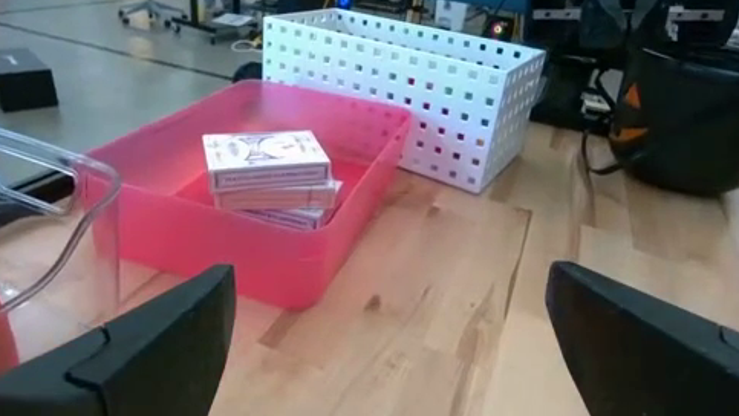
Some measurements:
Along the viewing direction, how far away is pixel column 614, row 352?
3.4 inches
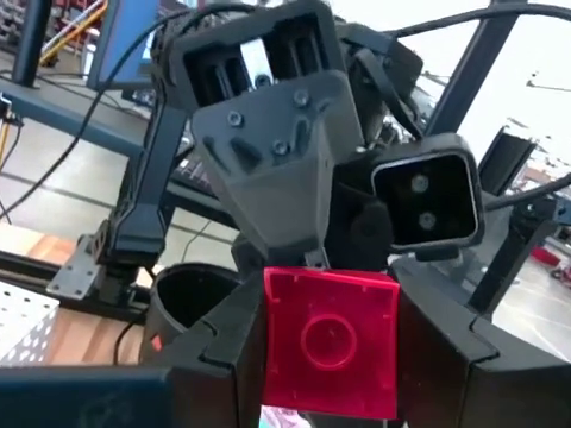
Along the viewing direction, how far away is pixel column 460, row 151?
6.5 inches
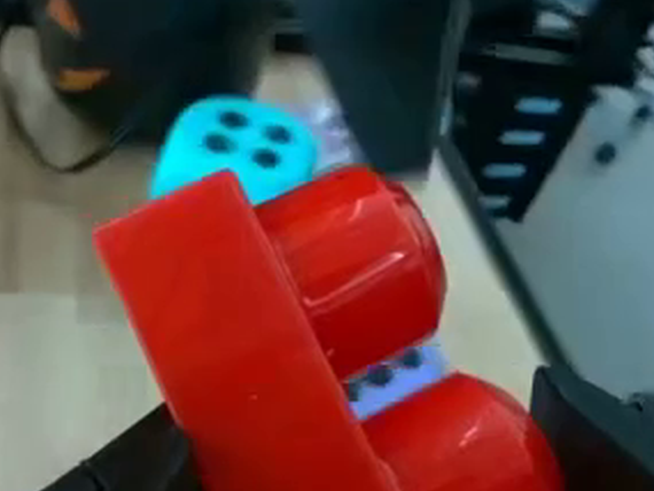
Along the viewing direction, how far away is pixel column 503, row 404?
3.5 inches
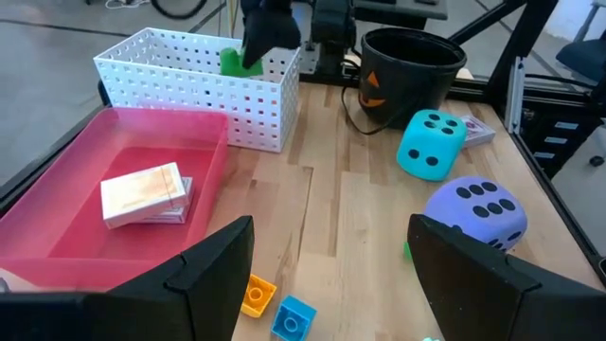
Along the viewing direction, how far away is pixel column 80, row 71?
99.3 inches
